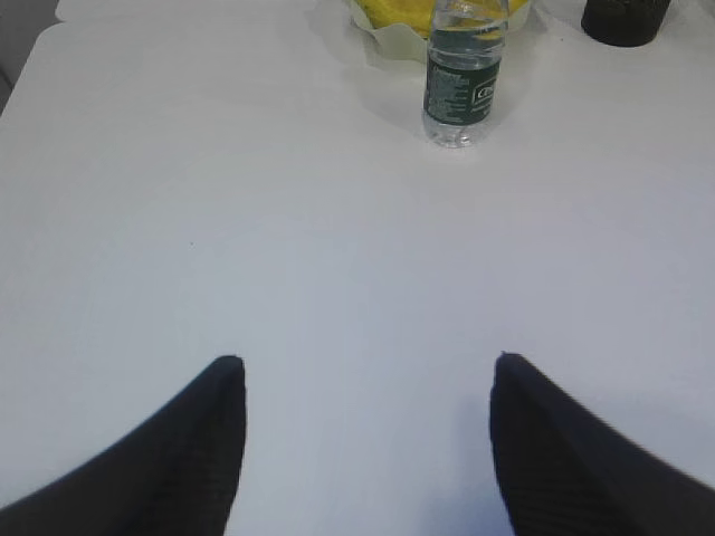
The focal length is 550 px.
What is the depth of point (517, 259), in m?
0.41
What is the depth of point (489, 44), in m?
0.42
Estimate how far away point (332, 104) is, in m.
0.53
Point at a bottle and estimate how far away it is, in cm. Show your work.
Pixel: (465, 44)
Edge pixels: (428, 66), (496, 76)
Size in pixels = √((496 − 428)² + (76 − 66)²) = 69 px
Physical size ≈ 5.5 cm
Depth = focal length × physical size / size in pixels = 550 × 5.5 / 69 = 43.8 cm
